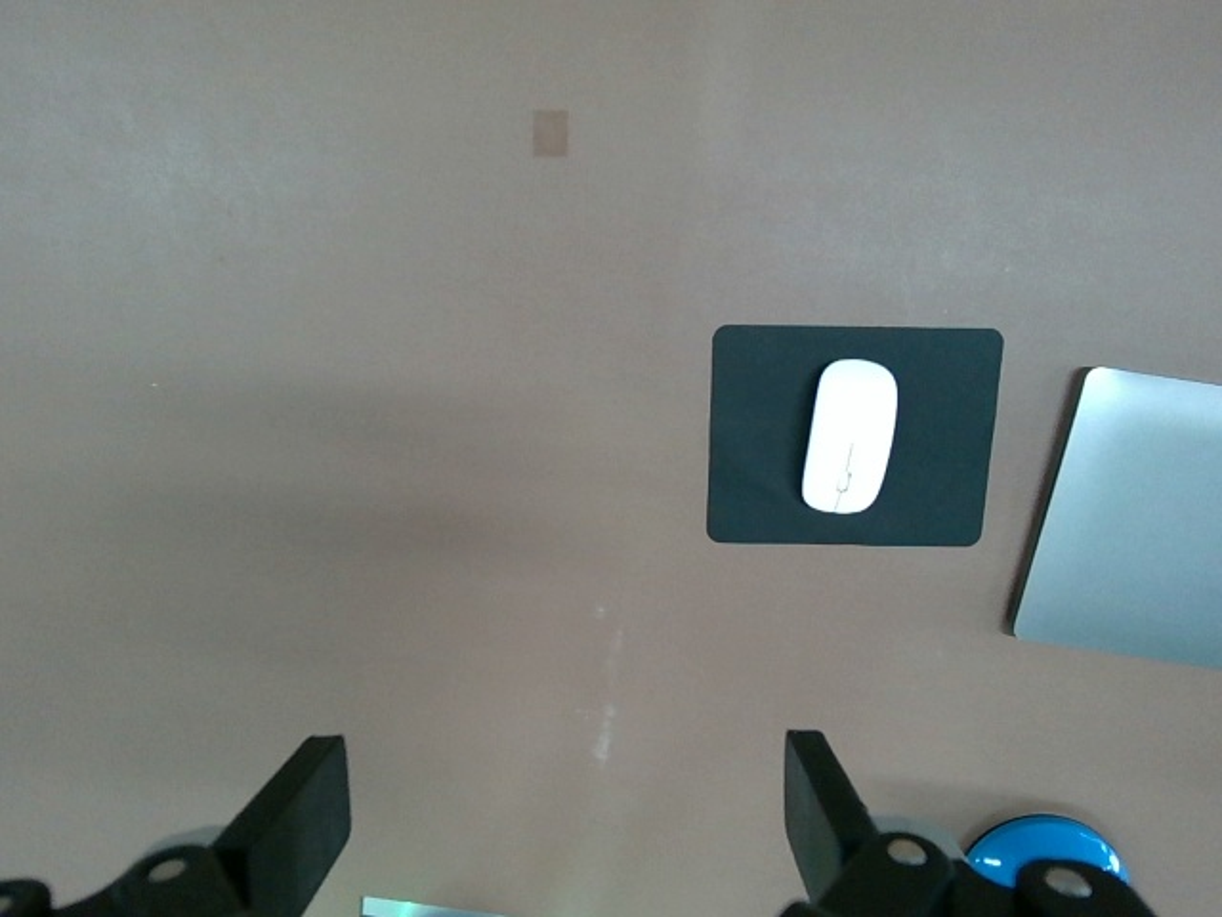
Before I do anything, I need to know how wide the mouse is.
6.0 centimetres.
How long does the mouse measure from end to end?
11.3 centimetres.
